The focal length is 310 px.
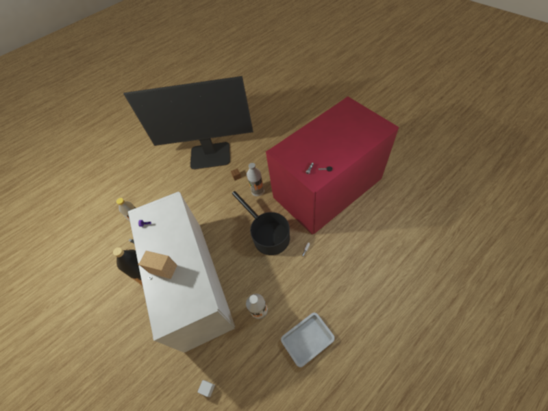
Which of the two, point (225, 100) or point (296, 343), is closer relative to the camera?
point (296, 343)

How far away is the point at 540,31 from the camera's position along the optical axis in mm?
2041

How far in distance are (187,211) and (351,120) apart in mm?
773

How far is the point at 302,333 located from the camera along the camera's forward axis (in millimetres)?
1154

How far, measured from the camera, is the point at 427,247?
1.296 meters

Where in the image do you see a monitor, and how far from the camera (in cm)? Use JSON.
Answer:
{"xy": [195, 116], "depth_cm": 145.9}

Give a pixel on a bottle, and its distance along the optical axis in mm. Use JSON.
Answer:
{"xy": [257, 306], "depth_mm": 1101}

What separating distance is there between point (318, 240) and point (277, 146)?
45.0 cm

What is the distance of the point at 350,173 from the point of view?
1.202 metres

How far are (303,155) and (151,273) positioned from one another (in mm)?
707

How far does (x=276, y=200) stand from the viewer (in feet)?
4.894

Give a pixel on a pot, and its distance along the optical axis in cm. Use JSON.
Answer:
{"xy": [268, 230], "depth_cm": 140.6}

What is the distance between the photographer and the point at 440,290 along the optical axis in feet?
3.930

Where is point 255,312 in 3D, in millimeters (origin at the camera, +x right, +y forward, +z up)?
(-66, 1108, -387)

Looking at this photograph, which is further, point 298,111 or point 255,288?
point 298,111

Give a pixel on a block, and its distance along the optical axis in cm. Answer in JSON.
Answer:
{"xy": [206, 388], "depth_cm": 105.3}

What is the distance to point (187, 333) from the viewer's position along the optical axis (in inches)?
39.51

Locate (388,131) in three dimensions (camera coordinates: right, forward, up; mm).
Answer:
(462, 1228, 296)

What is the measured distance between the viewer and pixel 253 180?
141.1cm

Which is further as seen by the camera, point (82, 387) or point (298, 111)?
point (298, 111)

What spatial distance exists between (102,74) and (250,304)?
6.879ft
